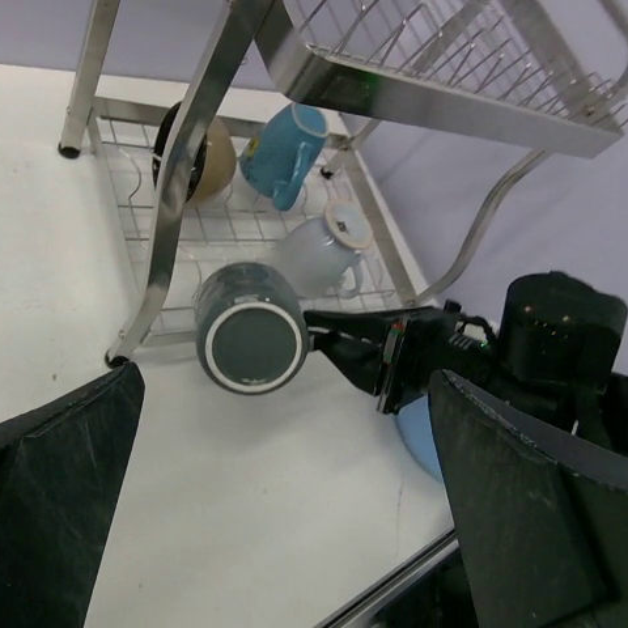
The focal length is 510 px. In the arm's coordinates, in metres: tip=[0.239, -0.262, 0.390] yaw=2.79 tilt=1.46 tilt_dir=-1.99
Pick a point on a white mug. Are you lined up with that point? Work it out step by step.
White mug: pixel (322, 249)
Going straight down, the gripper lands at: (57, 541)
Offset right in the picture ~ 0.177 m
Offset up in the picture ~ 0.301 m
Picture right, in the arm's axes = (cos(yaw), sin(yaw)) = (cos(2.79), sin(2.79)) = (-0.939, 0.344)
Picture up, in the arm's axes = (-sin(yaw), cos(yaw)) = (-0.344, -0.939)
Move = offset right * picture right + offset up * picture up = 0.177 * (-0.939, 0.344) + 0.301 * (-0.344, -0.939) = (-0.270, -0.222) m
Target = tip + move = (0.239, -0.262) + (-0.270, -0.222) = (-0.031, -0.484) m
Length of the move = sqrt((-0.270)**2 + (-0.222)**2) = 0.350 m
Lined up (within 0.02 m)? 0.350 >= 0.02, so no
